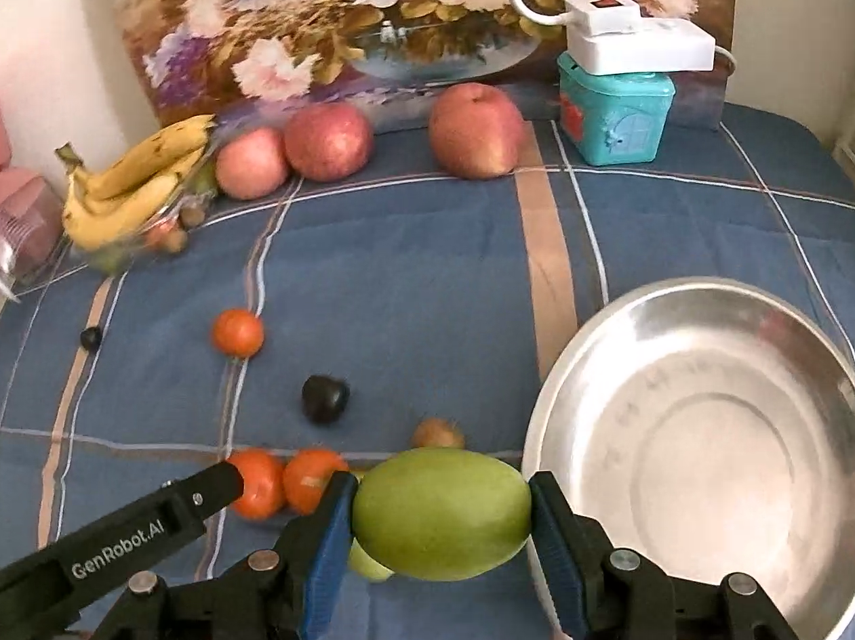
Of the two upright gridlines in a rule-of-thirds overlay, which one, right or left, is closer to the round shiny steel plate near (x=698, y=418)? Right.
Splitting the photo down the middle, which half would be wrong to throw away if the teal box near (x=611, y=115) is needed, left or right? Right.
